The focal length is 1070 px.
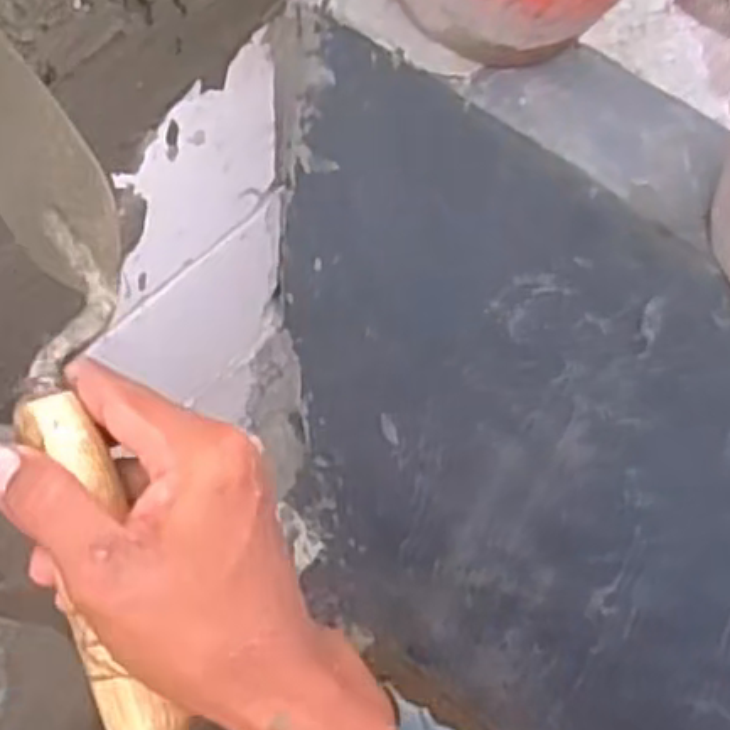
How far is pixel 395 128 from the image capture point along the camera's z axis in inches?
33.75

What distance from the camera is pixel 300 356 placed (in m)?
1.170

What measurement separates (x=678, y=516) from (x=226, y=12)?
1.833 feet

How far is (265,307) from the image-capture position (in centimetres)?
111.4

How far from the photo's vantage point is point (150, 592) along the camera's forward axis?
1.092 ft

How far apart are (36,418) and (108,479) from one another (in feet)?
0.109

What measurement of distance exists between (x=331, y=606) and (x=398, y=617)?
4.11 inches

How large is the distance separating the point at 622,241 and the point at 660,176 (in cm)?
5.2

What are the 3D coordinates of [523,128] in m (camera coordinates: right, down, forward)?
(0.112, -0.170, 0.781)

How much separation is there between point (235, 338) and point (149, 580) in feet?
2.490

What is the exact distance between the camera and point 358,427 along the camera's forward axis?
1208 millimetres

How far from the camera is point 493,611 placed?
1269 millimetres

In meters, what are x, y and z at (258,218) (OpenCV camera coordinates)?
(-0.100, -0.136, 0.986)

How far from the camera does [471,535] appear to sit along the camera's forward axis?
1203 millimetres

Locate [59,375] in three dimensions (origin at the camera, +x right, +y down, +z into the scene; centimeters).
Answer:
(-11.1, 0.4, 38.0)

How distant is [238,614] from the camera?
34.1cm

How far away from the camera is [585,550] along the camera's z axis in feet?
3.520
